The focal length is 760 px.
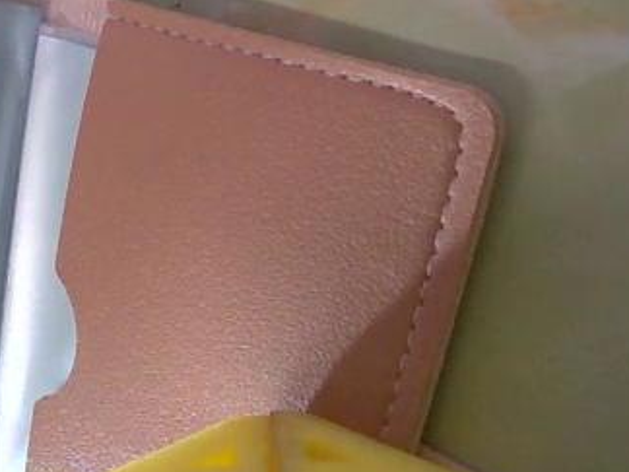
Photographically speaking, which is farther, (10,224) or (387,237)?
(10,224)

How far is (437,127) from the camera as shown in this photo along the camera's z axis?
8.2 centimetres

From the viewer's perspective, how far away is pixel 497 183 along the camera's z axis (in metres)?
0.083

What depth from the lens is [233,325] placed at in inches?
3.86

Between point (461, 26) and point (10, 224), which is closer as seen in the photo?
point (461, 26)

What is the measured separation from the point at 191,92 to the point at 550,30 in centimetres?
4.5

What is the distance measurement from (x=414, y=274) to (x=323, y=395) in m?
0.019

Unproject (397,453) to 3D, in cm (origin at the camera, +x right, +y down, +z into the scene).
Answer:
(0.8, 2.2, 8.2)

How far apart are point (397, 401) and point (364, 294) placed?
13mm

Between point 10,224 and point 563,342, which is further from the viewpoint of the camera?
point 10,224

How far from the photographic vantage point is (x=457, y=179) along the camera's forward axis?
8.2 cm

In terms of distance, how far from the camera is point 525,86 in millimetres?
80

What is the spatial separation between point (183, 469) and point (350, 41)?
5.1 cm

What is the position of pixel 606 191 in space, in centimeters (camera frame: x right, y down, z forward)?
(2.9, -0.5, 7.7)

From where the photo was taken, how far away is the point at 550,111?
7.9 centimetres

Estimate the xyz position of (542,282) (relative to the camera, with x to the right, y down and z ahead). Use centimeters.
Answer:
(2.4, 0.5, 8.2)

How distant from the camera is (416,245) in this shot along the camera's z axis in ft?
0.279

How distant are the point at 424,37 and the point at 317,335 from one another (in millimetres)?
37

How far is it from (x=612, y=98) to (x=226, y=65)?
1.78 inches

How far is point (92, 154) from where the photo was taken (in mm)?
105

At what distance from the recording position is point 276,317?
0.095m
